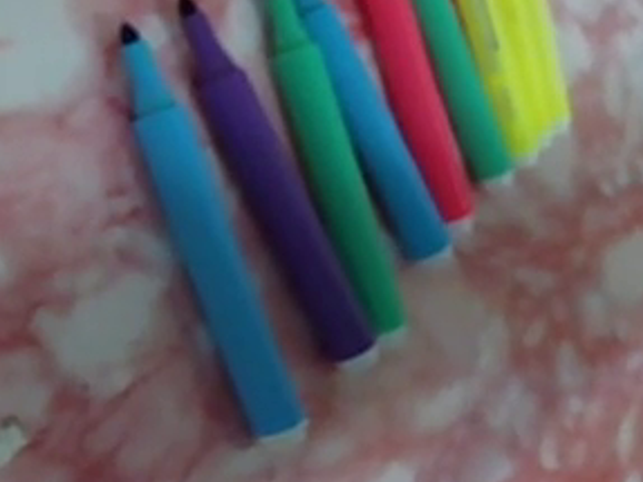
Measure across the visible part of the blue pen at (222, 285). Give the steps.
Actual size: about 11.9 cm
Endpoints: (124, 25), (279, 436)
Size in the image = sqrt((279 - 124)^2 + (436 - 25)^2) = 439 px
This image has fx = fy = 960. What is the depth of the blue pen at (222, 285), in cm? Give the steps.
Distance = focal length * actual size / size in the image = 960 * 11.9 / 439 = 26.0 cm
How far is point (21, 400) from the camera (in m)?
0.214
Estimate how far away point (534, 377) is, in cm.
39.2
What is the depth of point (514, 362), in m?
0.382
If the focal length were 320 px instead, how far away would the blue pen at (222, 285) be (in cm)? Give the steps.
Distance = focal length * actual size / size in the image = 320 * 11.9 / 439 = 8.7 cm
